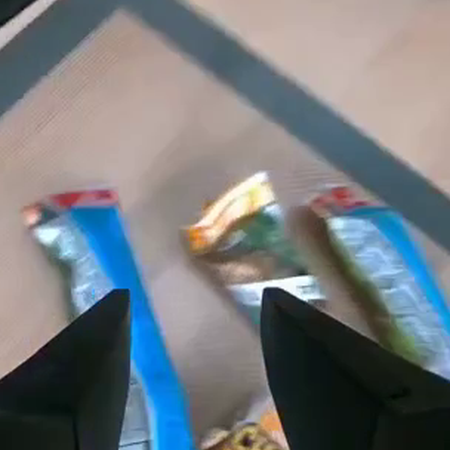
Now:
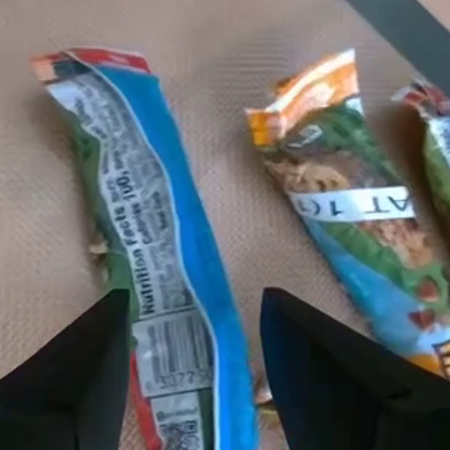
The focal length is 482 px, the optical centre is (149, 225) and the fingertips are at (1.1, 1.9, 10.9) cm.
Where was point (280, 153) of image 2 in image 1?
[212, 255]
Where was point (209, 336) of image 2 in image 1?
[149, 403]
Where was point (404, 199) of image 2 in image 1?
[311, 284]
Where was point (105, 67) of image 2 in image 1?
[75, 207]
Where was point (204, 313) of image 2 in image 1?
[145, 386]
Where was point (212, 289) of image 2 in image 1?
[150, 369]
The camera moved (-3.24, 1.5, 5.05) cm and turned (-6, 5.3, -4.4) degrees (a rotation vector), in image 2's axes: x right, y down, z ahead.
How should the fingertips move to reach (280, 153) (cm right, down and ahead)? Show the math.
In image 1: (212, 255)
Lens distortion: small
Without the rotation = (212, 255) rotated by (6, -5.3, 4.4) degrees = (166, 207)
Parallax in x = 166 - 280 = -114 px
Pixels from centre = 166 - 149 = 17 px
Depth = (focal length * move right - pixels from centre * move ahead) / parallax = (482 * (-3.24) - 17 * 5.05) / (-114) = (-1561.68 - 85.85) / (-114) = -1647.53 / (-114) = 14.5 cm
Right of the camera = (x - centre x) * depth / focal length = (280 - 149) * 14.5 / 482 = 3.9 cm
Down from the camera = (y - centre y) * depth / focal length = (153 - 225) * 14.5 / 482 = -2.2 cm
Offset = (right, down, depth) - fingertips = (3.9, -2.2, 14.5) - (1.1, 1.9, 10.9) = (2.8, -4.1, 3.6) cm
Would the fingertips close on that exact spot? no
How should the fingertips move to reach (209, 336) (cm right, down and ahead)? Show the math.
In image 1: (149, 403)
Lens distortion: small
Without the rotation = (149, 403) rotated by (6, -5.3, 4.4) degrees = (94, 346)
Parallax in x = 94 - 209 = -115 px
Pixels from centre = 94 - 149 = -55 px
Depth = (focal length * move right - pixels from centre * move ahead) / parallax = (482 * (-3.24) - (-55) * 5.05) / (-115) = (-1561.68 - (-277.75)) / (-115) = -1283.93 / (-115) = 11.2 cm
Right of the camera = (x - centre x) * depth / focal length = (209 - 149) * 11.2 / 482 = 1.4 cm
Down from the camera = (y - centre y) * depth / focal length = (336 - 225) * 11.2 / 482 = 2.6 cm
Offset = (right, down, depth) - fingertips = (1.4, 2.6, 11.2) - (1.1, 1.9, 10.9) = (0.3, 0.7, 0.3) cm
Would the fingertips close on that exact spot? yes
